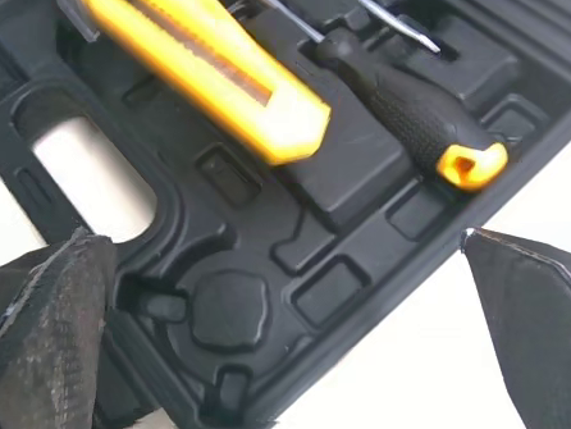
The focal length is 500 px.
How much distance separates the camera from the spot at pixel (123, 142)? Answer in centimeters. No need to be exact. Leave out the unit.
19
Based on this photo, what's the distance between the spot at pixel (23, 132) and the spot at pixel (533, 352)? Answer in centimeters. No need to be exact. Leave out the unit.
20
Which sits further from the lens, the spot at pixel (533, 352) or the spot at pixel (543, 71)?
spot at pixel (543, 71)
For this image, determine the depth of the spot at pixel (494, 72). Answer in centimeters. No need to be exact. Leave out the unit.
19
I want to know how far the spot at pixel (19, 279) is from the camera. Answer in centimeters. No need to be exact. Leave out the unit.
7
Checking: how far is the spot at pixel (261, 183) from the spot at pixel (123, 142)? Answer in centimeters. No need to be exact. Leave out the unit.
6
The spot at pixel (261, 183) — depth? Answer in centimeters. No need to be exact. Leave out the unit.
19
